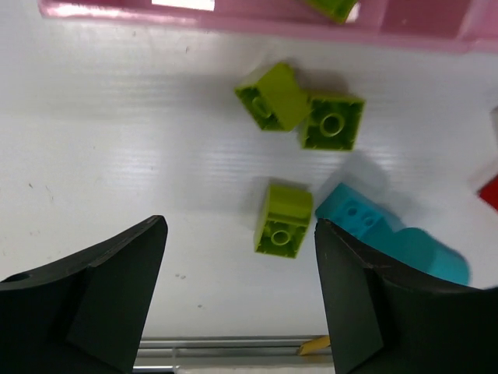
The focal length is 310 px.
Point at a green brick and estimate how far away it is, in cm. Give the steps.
Location: (283, 218)
Edges: (275, 255), (292, 185)
Span in pixels = √((292 − 275)² + (255 − 185)²) = 72 px
Real span ≈ 5.2 cm
Distance from the camera = focal length × real span / span in pixels = 310 × 5.2 / 72 = 22.4 cm
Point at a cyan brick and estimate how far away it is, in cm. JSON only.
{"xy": [366, 222], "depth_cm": 21.3}
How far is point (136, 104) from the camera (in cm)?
18.8
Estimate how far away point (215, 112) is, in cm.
19.2
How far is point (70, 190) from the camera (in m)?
0.217
